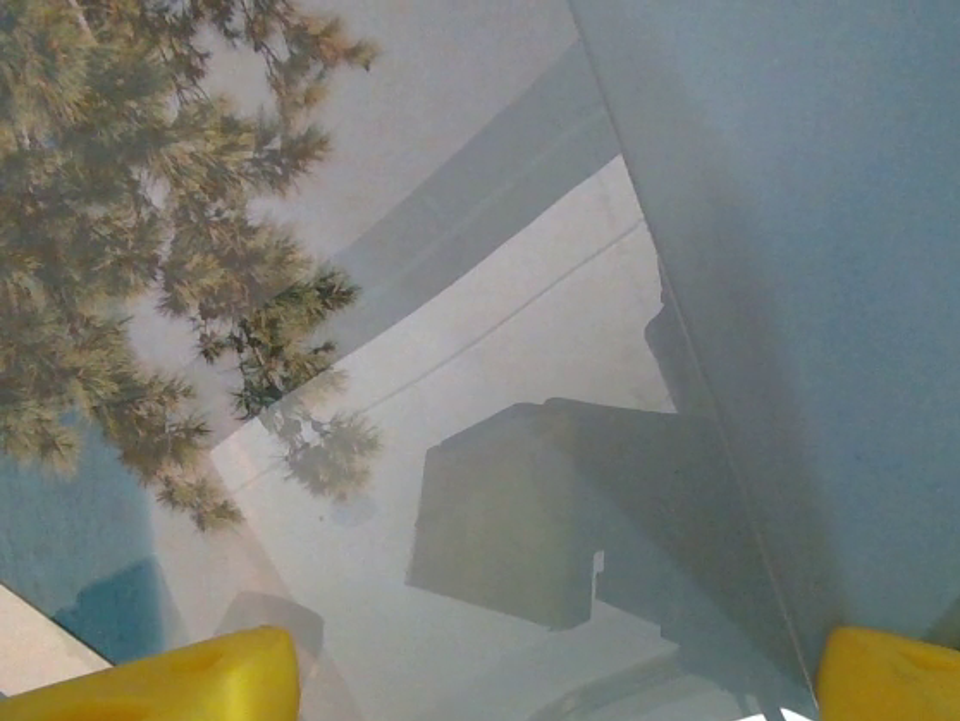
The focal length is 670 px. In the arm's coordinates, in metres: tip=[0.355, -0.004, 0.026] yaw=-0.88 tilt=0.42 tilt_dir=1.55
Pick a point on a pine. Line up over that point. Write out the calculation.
Pine: pixel (131, 171)
Spot straight below the gripper: (578, 630)
Gap right in the picture ~ -0.074 m
Gap up in the picture ~ 0.070 m
Picture right, in the arm's axes = (cos(yaw), sin(yaw)) = (cos(-0.88), sin(-0.88)) = (0.637, -0.771)
Picture up, in the arm's axes = (-sin(yaw), cos(yaw)) = (0.771, 0.637)
Move = gap right * picture right + gap up * picture up = -0.074 * (0.637, -0.771) + 0.070 * (0.771, 0.637) = (0.007, 0.102) m
Target = tip + move = (0.355, -0.004) + (0.007, 0.102) = (0.362, 0.098) m
Distance to move = sqrt(0.007**2 + 0.102**2) = 0.102 m
Lined up before moving (within 0.02 m)? 0.102 >= 0.02, so no
